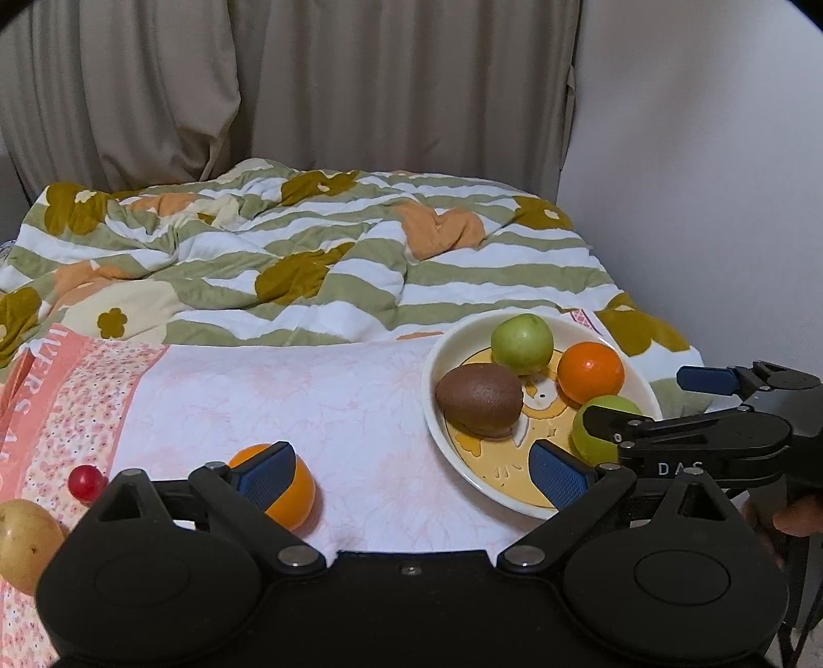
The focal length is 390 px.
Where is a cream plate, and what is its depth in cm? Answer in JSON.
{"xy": [498, 462], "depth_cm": 26.6}
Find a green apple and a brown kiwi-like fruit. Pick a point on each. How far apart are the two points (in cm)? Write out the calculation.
Green apple: at (521, 339), depth ≈ 30.0 cm
Brown kiwi-like fruit: at (478, 397), depth ≈ 26.5 cm
Gap in the image plane ≈ 5.9 cm
Depth gap = 30.0 - 26.5 = 3.5 cm
Straight-line distance = √(gap in the image plane² + depth gap²) = √(5.9² + 3.5²) = 6.9 cm
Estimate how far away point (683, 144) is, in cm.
62.6
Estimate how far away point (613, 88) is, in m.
0.797
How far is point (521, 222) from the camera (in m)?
0.946
